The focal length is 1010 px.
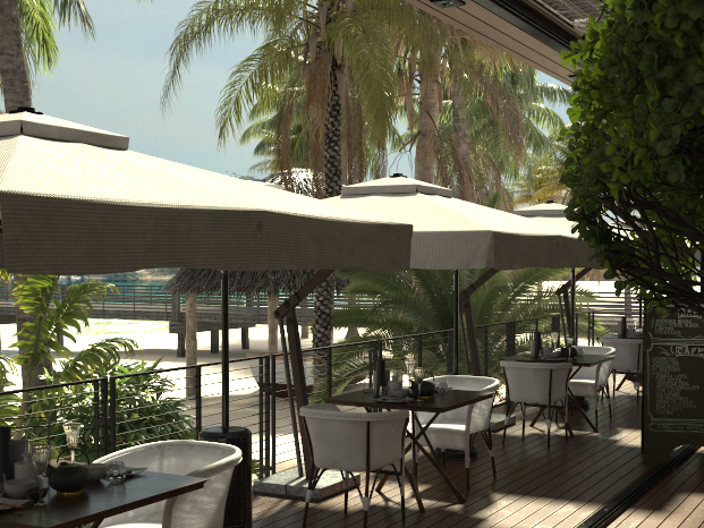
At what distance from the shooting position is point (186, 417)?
541 inches

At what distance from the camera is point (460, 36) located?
20708mm

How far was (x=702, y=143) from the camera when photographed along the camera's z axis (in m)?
2.31

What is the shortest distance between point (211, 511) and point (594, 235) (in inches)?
131

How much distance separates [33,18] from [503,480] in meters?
25.0

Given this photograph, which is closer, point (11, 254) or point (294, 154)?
point (11, 254)

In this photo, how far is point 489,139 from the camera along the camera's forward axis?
172 feet

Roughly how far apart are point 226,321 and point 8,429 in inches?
71.2

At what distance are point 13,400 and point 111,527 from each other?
8.49 meters

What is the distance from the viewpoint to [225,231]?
3.40m

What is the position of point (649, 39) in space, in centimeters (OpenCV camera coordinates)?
(45, -34, 151)

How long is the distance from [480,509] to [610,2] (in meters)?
5.59

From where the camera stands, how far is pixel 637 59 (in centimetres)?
153

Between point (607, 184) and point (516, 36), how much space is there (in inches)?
171

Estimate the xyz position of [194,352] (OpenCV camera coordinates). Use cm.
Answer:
(-435, 247, 2788)

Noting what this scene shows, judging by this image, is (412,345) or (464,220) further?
(412,345)

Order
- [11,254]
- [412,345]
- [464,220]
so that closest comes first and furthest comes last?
[11,254] < [464,220] < [412,345]

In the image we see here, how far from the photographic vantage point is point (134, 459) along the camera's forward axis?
4996 mm

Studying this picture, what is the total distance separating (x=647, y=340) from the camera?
337 inches

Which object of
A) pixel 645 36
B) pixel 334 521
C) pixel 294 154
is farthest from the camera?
pixel 294 154

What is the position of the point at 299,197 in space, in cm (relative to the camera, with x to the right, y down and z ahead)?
(-23, -29, 441)

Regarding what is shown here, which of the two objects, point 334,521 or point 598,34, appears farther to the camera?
point 334,521

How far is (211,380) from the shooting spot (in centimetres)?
3263
